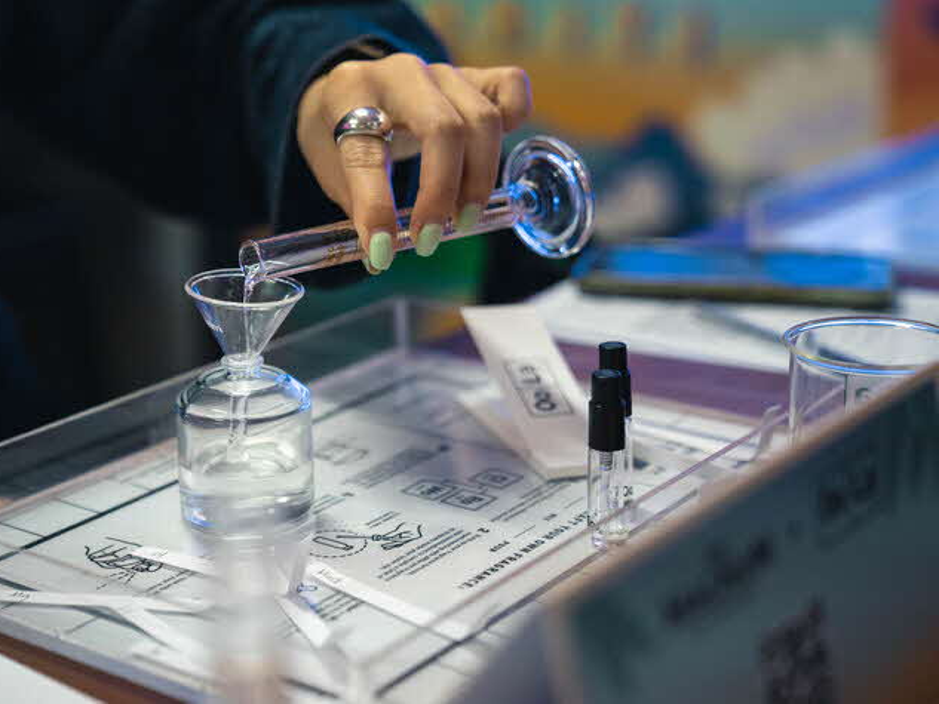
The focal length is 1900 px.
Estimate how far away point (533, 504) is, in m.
0.664
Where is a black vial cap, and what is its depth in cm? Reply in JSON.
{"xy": [607, 412], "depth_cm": 63.2}
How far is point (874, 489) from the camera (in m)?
0.533
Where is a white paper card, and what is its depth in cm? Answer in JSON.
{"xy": [533, 386], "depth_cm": 72.8}
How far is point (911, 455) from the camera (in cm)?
54.6
